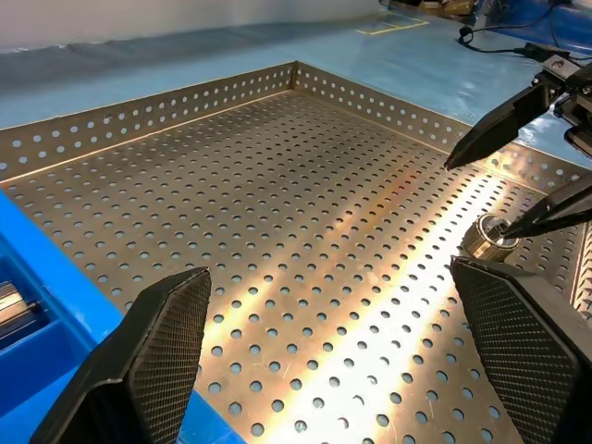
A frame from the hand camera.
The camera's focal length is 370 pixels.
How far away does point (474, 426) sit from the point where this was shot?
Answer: 19.0 cm.
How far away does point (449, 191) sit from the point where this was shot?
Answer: 36.2 cm.
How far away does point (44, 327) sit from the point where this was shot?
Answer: 15.6 cm.
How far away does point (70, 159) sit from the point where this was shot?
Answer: 31.7 cm.
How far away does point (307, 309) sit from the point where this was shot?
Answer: 22.9 cm.
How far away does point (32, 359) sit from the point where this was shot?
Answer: 15.9 cm.
